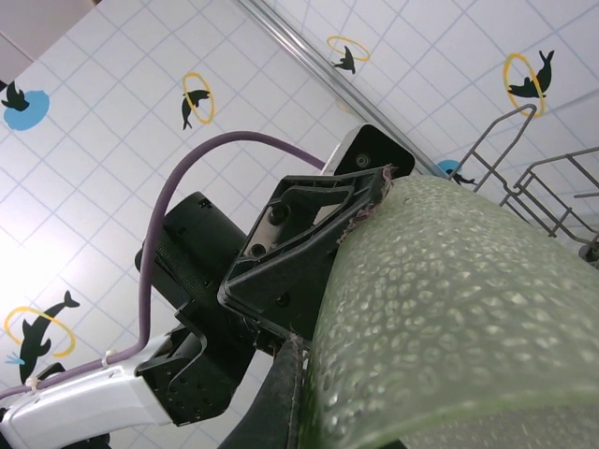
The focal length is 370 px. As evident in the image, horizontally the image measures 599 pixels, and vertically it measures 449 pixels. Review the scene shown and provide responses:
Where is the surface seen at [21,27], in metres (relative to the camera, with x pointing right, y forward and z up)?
(-0.559, 0.721, 0.393)

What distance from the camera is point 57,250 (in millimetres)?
723

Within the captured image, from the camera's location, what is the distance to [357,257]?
0.093 m

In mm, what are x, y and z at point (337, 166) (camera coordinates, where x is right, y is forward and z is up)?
(20, 218, 34)

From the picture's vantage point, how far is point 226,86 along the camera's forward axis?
789 mm

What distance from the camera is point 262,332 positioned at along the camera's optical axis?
0.227m

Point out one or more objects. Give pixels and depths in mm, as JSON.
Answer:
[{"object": "translucent light-green dimpled tumbler", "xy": [449, 309], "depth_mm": 58}]

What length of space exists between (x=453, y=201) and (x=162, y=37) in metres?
0.846

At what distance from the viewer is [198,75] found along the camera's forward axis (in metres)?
0.780

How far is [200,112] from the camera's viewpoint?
0.779m

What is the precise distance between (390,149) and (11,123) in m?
0.815

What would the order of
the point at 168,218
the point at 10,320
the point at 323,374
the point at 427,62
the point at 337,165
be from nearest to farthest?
1. the point at 323,374
2. the point at 337,165
3. the point at 168,218
4. the point at 427,62
5. the point at 10,320

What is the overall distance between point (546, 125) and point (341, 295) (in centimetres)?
59.6

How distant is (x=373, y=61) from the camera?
690mm

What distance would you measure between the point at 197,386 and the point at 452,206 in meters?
0.233

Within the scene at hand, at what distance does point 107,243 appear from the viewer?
0.739 meters

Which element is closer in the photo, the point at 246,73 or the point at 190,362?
the point at 190,362

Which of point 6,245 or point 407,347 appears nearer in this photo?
point 407,347
